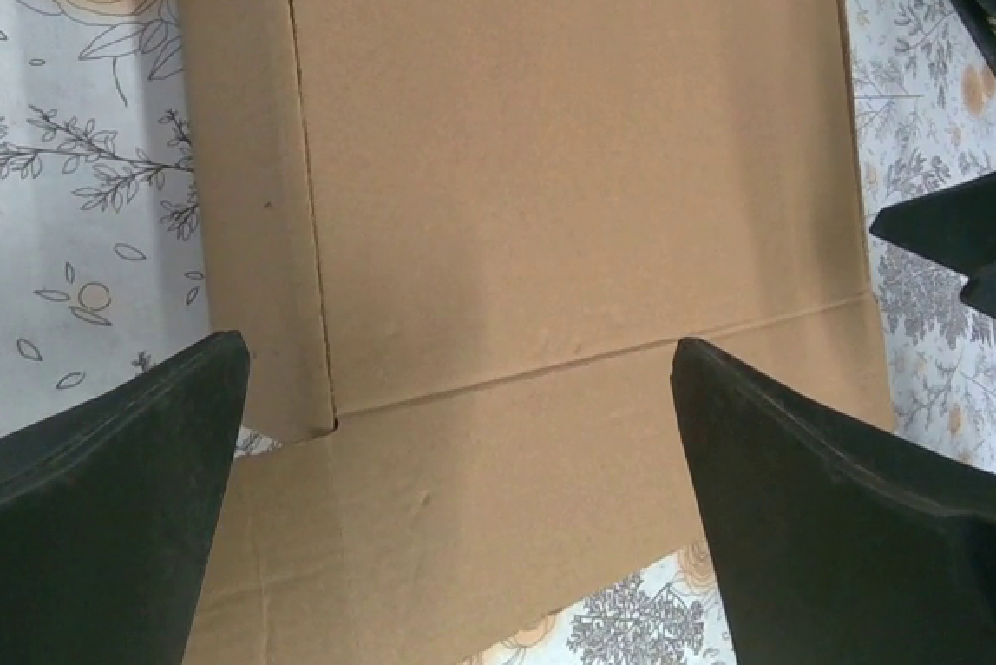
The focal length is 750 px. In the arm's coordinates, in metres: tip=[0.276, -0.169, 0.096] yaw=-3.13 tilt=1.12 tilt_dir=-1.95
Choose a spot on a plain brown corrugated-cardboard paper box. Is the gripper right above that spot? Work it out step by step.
Plain brown corrugated-cardboard paper box: pixel (523, 117)
Spot straight below the gripper: (391, 349)
Gap right in the picture ~ 0.039 m
Gap up in the picture ~ 0.062 m
Picture right, in the arm's axes = (cos(yaw), sin(yaw)) = (cos(-3.13), sin(-3.13)) = (-1.000, -0.012)
Picture up, in the arm's axes = (-sin(yaw), cos(yaw)) = (0.012, -1.000)
Move = gap right * picture right + gap up * picture up = 0.039 * (-1.000, -0.012) + 0.062 * (0.012, -1.000) = (-0.038, -0.062) m
Goal = tip + move = (0.276, -0.169) + (-0.038, -0.062) = (0.238, -0.231) m
Length of the move = sqrt((-0.038)**2 + (-0.062)**2) = 0.073 m
Lined up (within 0.02 m)? 0.073 >= 0.02, so no
